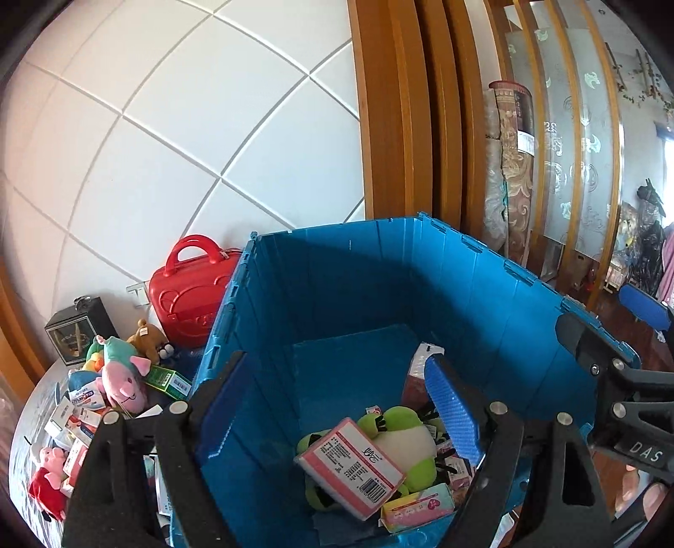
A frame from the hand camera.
Operator: Give me the depth of the red case at (185,291). Give it in centimetres.
Robot: Roughly 56.8 cm.
Operator: quick q: the pink pack at (352,466) under 40 cm from the cam? (Y/N)
Robot: Y.
Operator: Range to the point at (324,320)? Give it in centimetres.
Robot: Roughly 64.7 cm.
